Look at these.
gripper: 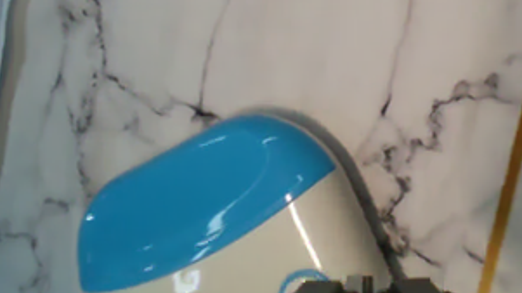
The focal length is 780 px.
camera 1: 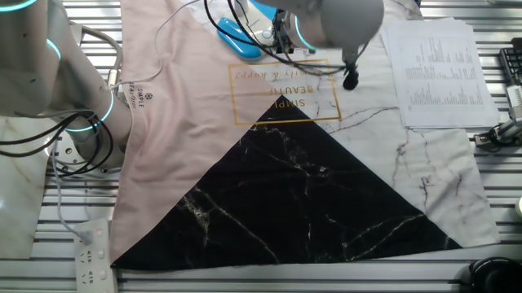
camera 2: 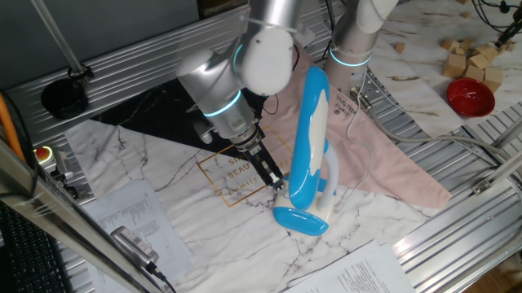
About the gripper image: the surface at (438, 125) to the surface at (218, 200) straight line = 0.102m
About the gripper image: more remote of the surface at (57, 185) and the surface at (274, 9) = the surface at (57, 185)
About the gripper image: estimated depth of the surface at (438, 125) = 0.324m
